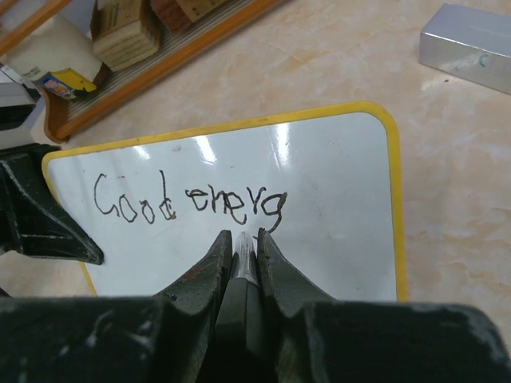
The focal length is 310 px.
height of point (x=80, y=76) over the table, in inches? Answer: 2.2
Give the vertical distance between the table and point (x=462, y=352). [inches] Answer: 10.2
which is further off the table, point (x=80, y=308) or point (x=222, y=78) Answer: point (x=80, y=308)
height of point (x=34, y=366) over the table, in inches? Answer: 11.1
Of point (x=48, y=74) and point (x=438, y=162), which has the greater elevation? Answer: point (x=48, y=74)
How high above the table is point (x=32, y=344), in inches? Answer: 11.1
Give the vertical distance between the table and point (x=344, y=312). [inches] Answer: 10.4
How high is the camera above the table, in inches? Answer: 12.0
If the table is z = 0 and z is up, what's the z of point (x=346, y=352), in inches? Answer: 10.4
